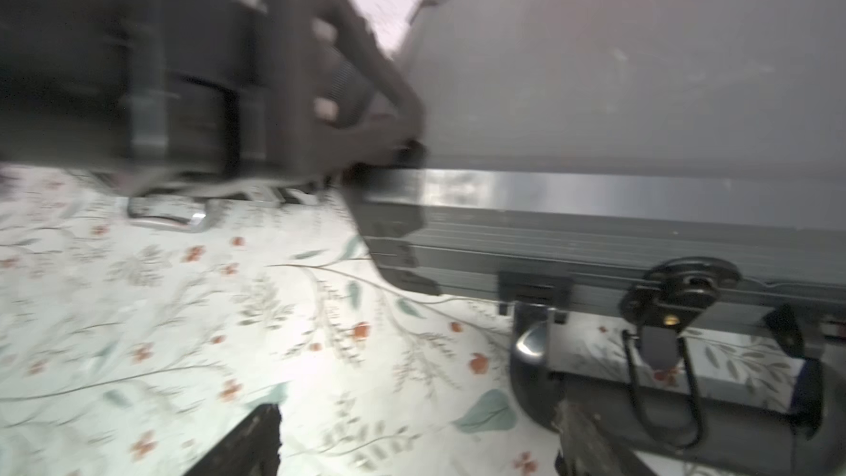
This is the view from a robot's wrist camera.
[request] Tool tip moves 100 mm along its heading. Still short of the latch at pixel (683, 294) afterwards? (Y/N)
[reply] N
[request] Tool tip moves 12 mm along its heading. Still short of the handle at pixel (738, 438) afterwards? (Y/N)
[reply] Y
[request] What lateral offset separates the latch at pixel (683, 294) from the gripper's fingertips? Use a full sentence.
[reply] In the left-right direction, the latch at pixel (683, 294) is displaced from the claw by 4.3 in to the right.
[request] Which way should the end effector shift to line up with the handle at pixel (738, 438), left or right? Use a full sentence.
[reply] Relative to my fingers, the handle at pixel (738, 438) is on my right.
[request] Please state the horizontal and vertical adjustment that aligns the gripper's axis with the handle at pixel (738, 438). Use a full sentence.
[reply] To line the gripper up with the handle at pixel (738, 438) in its own frame, it should move 5.3 in to the right and 1.6 in down.
